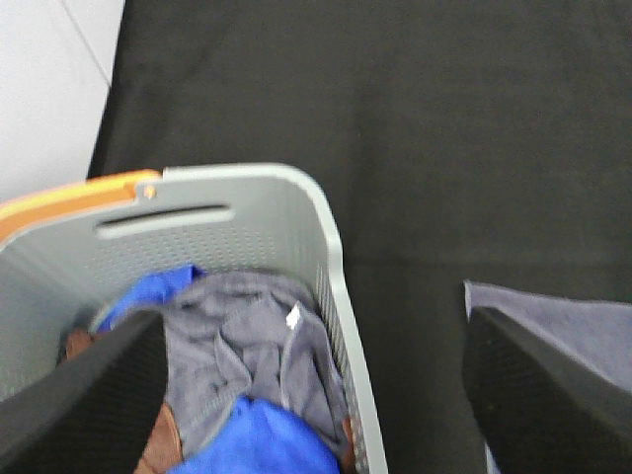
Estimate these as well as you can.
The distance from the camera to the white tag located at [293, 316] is 45 cm.
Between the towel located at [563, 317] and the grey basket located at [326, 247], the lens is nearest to the grey basket.
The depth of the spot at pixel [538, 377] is 9 cm.
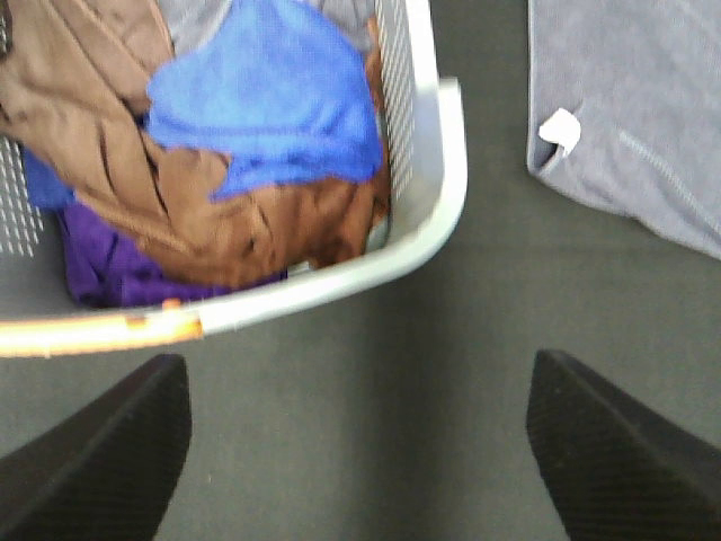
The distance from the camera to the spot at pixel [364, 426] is 41 cm.
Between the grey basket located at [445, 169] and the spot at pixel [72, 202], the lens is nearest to the grey basket located at [445, 169].
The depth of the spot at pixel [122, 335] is 22 cm.
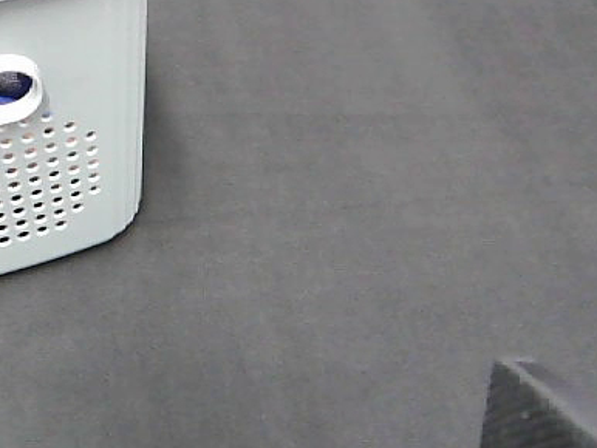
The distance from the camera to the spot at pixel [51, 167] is 37 cm.
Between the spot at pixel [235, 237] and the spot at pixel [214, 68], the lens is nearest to the spot at pixel [235, 237].
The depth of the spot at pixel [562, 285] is 48 cm.
